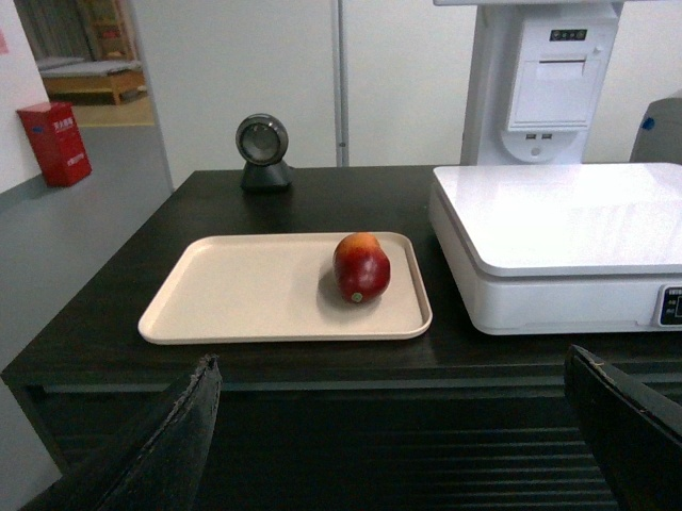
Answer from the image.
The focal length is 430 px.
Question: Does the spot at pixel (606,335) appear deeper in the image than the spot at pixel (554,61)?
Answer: No.

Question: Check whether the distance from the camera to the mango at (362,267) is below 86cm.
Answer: Yes.

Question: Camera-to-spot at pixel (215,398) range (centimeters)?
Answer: 8.9cm.

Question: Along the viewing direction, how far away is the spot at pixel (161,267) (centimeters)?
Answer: 56.4cm.

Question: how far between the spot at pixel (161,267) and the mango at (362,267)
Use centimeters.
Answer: 28.3cm.

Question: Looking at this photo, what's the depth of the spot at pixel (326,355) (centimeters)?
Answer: 41.6cm.

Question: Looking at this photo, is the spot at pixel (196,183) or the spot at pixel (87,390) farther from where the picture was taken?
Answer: The spot at pixel (196,183).

